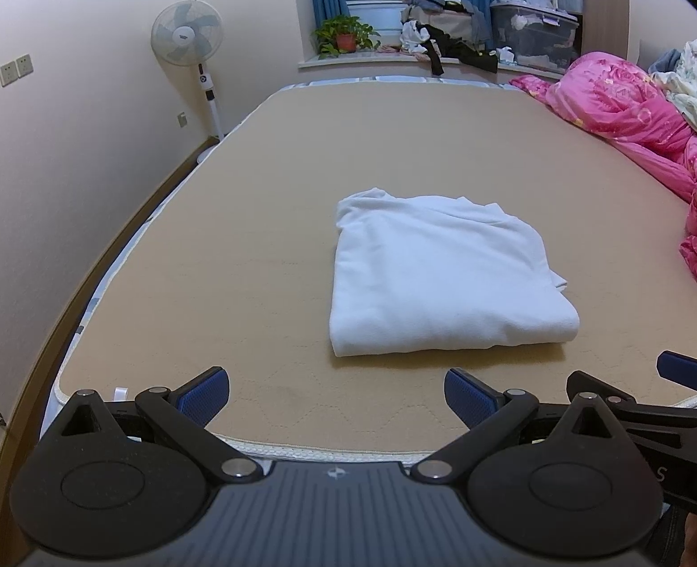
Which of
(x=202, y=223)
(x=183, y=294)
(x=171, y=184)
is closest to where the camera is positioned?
(x=183, y=294)

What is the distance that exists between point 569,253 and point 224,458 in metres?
0.565

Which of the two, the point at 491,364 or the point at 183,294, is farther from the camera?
the point at 183,294

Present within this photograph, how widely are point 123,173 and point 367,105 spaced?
50.88 inches

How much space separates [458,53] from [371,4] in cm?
95.1

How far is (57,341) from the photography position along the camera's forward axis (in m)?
1.024

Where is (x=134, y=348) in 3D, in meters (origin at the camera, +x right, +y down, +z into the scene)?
(-0.298, 0.090, 0.390)

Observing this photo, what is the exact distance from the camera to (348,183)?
2.104 feet

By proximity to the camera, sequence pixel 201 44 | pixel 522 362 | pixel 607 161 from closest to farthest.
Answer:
pixel 522 362 < pixel 607 161 < pixel 201 44

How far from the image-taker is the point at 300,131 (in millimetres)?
899

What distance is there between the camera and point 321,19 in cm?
186.7

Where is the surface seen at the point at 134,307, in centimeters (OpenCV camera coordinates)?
(-33.7, 3.6, 44.8)

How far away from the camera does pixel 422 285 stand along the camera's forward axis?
359 millimetres

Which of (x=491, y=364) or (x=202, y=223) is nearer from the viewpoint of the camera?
(x=491, y=364)

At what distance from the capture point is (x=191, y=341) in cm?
39.4

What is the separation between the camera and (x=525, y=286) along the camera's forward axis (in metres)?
0.355

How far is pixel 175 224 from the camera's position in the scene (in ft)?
1.984

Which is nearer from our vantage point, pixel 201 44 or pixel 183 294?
pixel 183 294

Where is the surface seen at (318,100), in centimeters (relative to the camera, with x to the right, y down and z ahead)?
(-11.3, -71.1, 115.4)

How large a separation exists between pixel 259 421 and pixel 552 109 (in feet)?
4.851

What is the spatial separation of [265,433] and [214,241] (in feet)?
1.180

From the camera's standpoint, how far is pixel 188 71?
1597 mm

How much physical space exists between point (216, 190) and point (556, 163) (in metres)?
0.836
